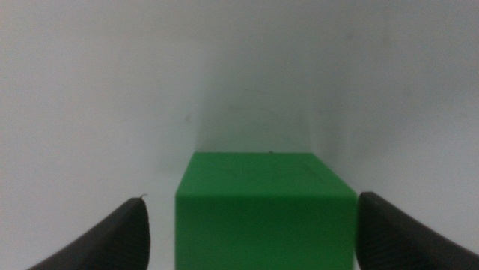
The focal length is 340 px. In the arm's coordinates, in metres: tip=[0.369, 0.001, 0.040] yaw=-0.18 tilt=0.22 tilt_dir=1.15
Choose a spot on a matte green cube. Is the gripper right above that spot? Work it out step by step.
Matte green cube: pixel (263, 210)
Going straight down, the gripper lands at: (253, 218)
Gap right in the image ≈ 0.002 m
Gap up in the image ≈ 0.012 m
Image right, in the arm's axes = (cos(yaw), sin(yaw)) = (cos(-0.18), sin(-0.18)) = (0.984, -0.179)
Image up, in the arm's axes = (-sin(yaw), cos(yaw)) = (0.179, 0.984)
Move = gap right · image right + gap up · image up = 0.002 · (0.984, -0.179) + 0.012 · (0.179, 0.984) = (0.004, 0.011) m
Goal = tip + move = (0.369, 0.001) + (0.004, 0.011) = (0.373, 0.012) m
Length of the move = √(0.004² + 0.011²) = 0.012 m
Lined up (within 0.02 m)? 0.012 < 0.02, so yes
